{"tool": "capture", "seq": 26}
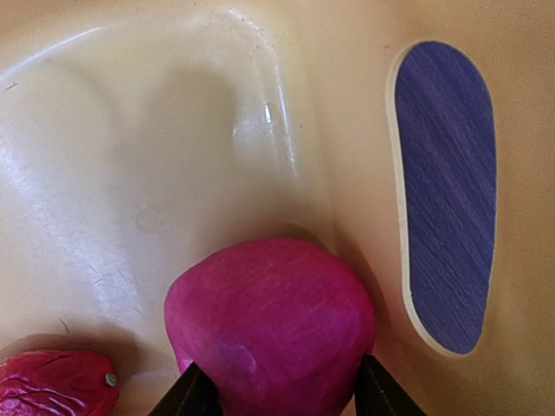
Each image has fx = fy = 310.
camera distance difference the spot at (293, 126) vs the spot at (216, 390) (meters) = 0.038
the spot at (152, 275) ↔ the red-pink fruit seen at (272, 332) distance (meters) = 0.074
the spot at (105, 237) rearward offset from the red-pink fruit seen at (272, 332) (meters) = 0.042
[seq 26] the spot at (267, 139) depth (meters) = 0.123
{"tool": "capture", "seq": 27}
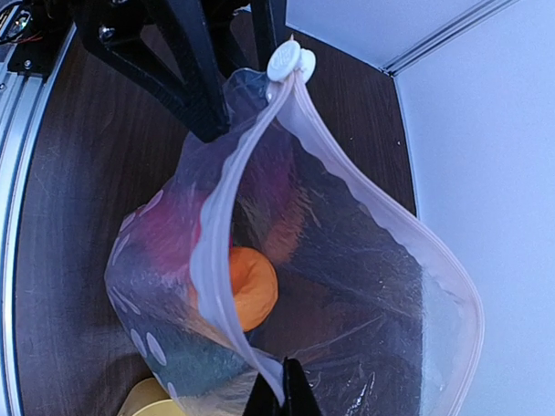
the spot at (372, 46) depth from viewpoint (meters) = 0.681
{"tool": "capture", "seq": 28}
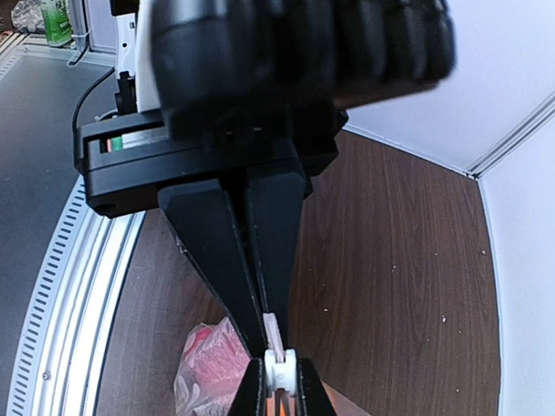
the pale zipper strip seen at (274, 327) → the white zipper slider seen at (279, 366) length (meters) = 0.013
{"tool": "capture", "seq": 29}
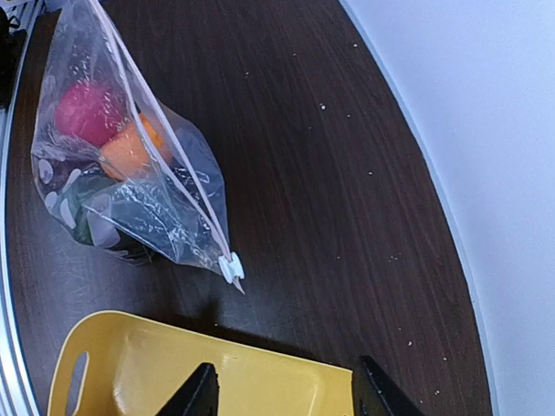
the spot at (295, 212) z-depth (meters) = 0.435
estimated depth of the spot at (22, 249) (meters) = 0.317
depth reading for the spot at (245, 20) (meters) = 0.535
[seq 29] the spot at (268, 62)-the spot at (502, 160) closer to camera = spot at (502, 160)
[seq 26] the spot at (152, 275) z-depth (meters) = 0.128
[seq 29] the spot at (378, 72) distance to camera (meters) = 0.580
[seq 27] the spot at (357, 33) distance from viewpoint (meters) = 0.632
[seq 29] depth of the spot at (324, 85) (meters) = 0.526
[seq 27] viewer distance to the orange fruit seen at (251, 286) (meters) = 0.238
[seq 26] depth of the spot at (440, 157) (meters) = 0.063
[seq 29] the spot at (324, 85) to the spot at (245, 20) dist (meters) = 0.212
